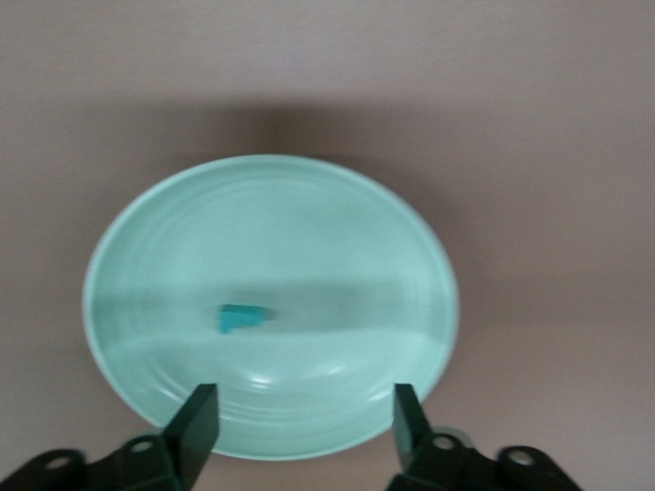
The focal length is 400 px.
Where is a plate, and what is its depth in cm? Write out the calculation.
Position in the image: (276, 278)
Endpoints: (83, 307), (457, 307)
Span in the image = 457 - 83 = 374 px
Physical span ~ 19.7 cm
Distance = focal length * physical span / span in the image = 400 * 19.7 / 374 = 21.1 cm
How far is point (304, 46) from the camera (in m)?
0.185
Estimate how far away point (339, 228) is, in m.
0.218
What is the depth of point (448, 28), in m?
0.185
